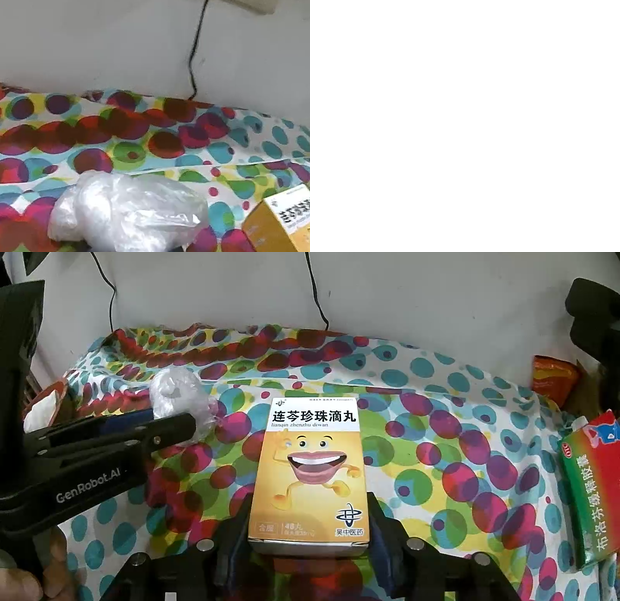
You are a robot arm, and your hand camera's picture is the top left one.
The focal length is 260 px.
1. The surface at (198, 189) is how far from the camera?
159 mm
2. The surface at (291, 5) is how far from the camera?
206 mm
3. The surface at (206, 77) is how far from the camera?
245 mm
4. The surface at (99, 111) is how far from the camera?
209 mm
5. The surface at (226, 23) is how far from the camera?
214 mm
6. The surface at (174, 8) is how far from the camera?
200 mm
